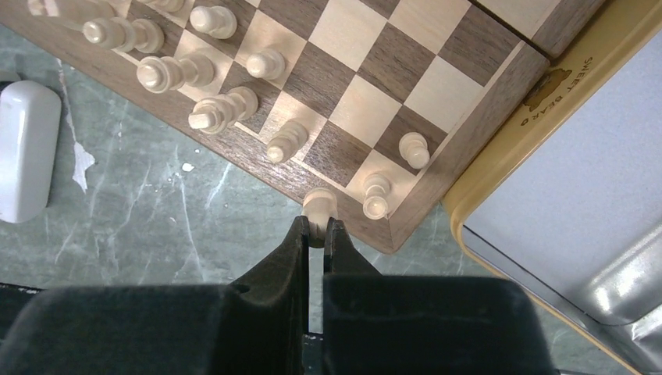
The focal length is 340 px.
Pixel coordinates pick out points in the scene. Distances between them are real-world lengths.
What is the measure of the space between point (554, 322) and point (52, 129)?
0.39 metres

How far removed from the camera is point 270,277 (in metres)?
0.08

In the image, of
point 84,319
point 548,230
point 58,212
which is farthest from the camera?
point 58,212

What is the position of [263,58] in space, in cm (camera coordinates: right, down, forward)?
(-3.5, -6.1, 16.1)

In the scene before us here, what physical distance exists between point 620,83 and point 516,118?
6.6 centimetres

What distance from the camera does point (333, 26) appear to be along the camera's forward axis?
175 mm

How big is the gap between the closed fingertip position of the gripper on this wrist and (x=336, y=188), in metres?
0.06

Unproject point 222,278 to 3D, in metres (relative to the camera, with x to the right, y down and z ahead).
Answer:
(-0.093, 0.075, 0.273)

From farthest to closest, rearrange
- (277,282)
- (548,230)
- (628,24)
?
(548,230) → (628,24) → (277,282)

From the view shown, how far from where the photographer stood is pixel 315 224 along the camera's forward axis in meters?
0.14

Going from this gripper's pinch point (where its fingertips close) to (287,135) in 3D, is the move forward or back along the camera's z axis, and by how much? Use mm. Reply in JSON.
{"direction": "forward", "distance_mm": 22}

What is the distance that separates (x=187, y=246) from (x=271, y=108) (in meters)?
0.14

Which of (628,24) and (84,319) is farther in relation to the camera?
(628,24)

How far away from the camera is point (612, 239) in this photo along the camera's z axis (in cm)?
22.5

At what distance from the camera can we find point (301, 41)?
179 mm

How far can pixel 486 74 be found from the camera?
0.577 ft

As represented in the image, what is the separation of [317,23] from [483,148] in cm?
11.6

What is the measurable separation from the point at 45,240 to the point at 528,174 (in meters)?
0.37

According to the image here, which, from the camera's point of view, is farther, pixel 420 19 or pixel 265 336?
pixel 420 19

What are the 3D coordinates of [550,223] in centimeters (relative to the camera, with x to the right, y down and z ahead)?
(14.3, 2.5, 22.5)

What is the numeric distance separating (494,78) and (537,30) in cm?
2.9

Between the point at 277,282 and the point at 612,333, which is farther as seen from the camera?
the point at 612,333

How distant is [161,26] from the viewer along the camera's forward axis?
0.603 feet

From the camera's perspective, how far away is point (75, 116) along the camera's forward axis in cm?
23.4

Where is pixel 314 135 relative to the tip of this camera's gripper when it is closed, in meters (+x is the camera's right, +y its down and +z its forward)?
(-0.008, -0.048, 0.048)

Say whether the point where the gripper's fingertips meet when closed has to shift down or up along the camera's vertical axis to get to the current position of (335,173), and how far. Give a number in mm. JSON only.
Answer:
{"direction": "up", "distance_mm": 26}

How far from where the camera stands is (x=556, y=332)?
0.859 feet
